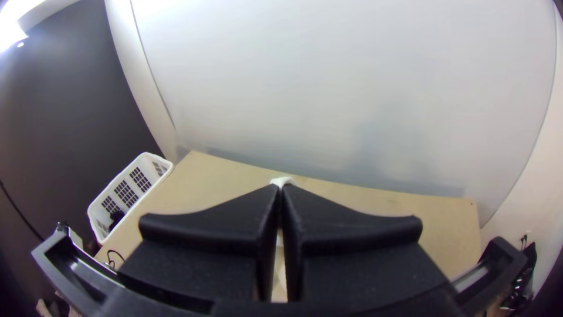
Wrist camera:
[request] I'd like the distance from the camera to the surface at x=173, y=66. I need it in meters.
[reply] 0.866
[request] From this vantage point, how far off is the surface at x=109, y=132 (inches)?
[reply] 47.5
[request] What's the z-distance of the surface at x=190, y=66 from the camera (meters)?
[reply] 0.812
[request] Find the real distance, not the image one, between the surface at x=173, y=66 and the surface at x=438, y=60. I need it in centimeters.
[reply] 108.1
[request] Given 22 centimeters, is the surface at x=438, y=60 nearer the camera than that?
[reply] No
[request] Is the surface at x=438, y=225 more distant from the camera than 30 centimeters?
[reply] Yes
